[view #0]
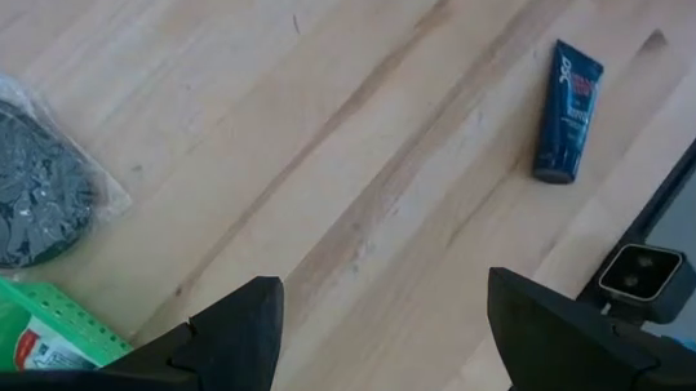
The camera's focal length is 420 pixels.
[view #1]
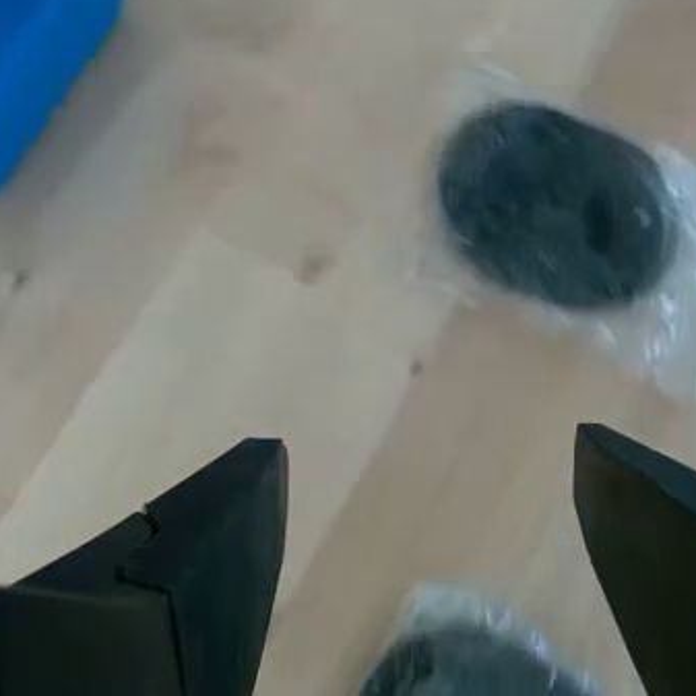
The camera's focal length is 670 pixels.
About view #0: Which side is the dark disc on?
Left.

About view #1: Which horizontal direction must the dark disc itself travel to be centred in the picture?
Left.

